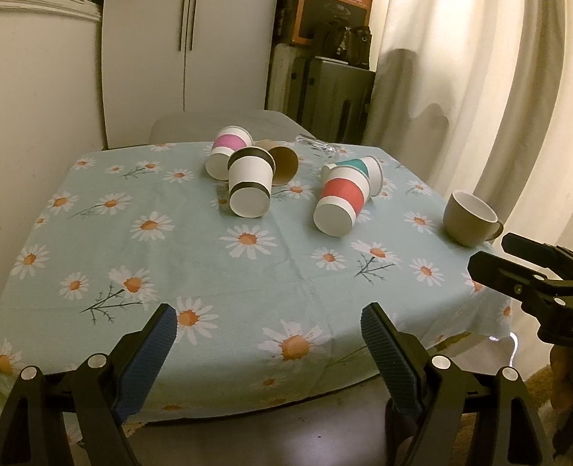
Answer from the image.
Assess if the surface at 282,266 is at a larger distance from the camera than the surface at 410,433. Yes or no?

No.

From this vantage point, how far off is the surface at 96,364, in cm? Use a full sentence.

The surface at 96,364 lies at roughly 6.1 centimeters from the camera.

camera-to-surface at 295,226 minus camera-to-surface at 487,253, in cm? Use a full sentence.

The difference in camera distance, the surface at 295,226 minus the surface at 487,253, is 24.0 centimeters.

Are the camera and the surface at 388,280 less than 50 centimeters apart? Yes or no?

Yes.

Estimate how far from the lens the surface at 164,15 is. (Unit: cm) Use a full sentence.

The surface at 164,15 is at a depth of 98.8 centimeters.

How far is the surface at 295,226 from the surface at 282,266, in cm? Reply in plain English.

Straight-line distance, the surface at 295,226 to the surface at 282,266: 8.0 centimeters.

